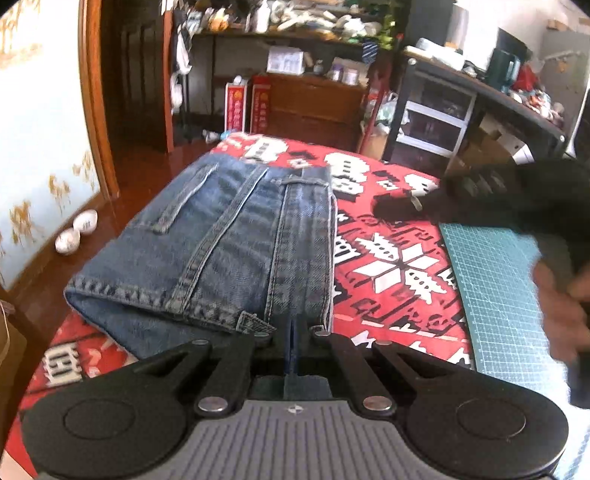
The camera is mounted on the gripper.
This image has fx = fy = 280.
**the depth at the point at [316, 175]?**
I'd estimate 12.8 inches.

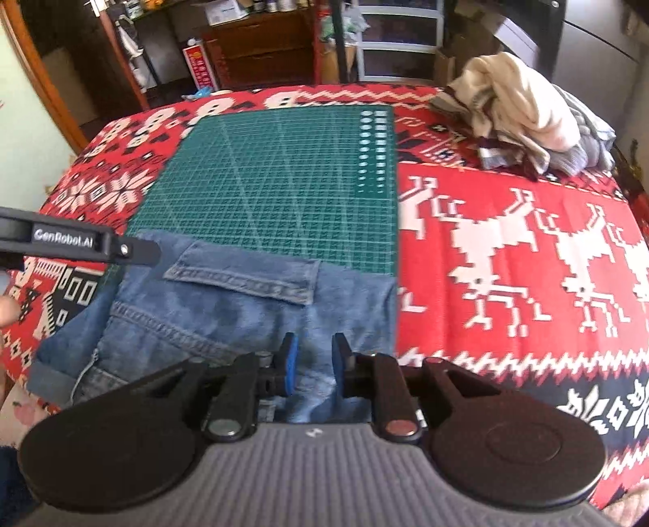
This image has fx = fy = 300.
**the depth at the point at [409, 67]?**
I'd estimate 51.4 inches.

